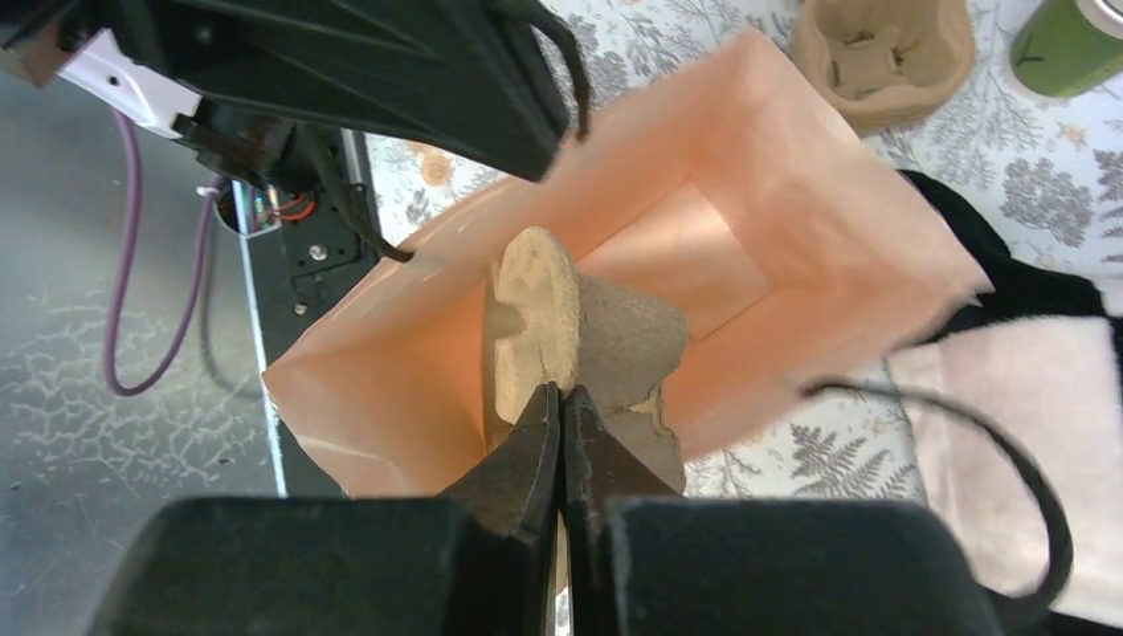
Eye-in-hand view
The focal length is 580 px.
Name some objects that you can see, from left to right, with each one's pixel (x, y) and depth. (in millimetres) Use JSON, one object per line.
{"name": "black cloth", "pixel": [1020, 290], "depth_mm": 319}
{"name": "white cloth", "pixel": [1053, 383], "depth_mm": 292}

